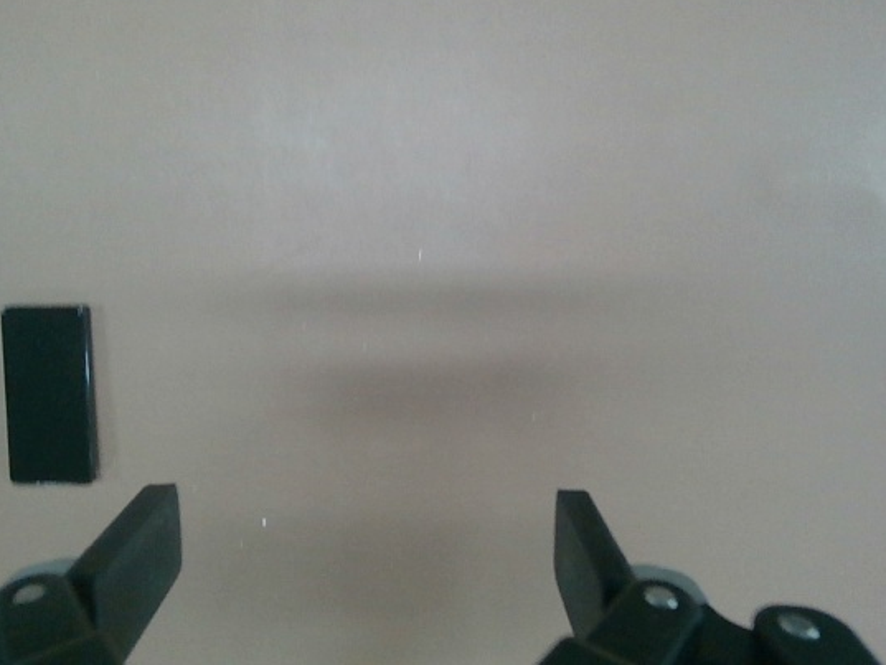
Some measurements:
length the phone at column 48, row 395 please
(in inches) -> 6.2 inches
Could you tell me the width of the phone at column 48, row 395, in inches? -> 3.0 inches
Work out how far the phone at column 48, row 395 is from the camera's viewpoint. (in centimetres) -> 54.7 centimetres
